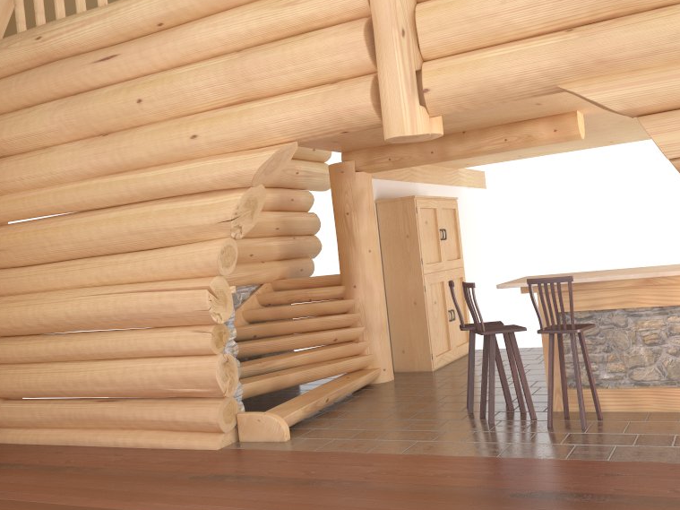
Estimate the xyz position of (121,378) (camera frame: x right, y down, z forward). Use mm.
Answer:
(-2208, 1249, 7908)

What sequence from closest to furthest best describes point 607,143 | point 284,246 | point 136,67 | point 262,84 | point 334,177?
point 262,84 → point 136,67 → point 334,177 → point 284,246 → point 607,143

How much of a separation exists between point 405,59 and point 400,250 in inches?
192

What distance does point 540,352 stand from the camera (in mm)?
11635

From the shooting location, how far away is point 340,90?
6.73 meters

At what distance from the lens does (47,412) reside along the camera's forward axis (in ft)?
27.8

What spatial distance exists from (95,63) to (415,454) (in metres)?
4.95

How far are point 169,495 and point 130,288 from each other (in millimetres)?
2513

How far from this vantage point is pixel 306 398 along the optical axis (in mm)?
8587

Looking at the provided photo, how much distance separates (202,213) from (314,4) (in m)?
2.17

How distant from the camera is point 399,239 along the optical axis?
1102 centimetres

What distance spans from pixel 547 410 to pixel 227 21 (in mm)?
4534

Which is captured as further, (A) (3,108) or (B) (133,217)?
(A) (3,108)

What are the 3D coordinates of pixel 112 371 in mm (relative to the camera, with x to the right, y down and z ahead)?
(-2321, 1189, 7983)

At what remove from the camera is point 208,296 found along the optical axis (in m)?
7.41

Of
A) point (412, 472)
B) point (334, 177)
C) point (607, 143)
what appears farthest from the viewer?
point (607, 143)

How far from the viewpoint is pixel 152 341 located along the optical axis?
7753mm

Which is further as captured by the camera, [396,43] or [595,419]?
[595,419]

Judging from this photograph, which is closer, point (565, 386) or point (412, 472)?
point (412, 472)

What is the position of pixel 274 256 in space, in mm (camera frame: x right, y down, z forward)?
(-904, 25, 10932)

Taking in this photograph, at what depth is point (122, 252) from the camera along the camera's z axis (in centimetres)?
814

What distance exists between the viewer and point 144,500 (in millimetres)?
5958

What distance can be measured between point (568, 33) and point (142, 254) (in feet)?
14.8
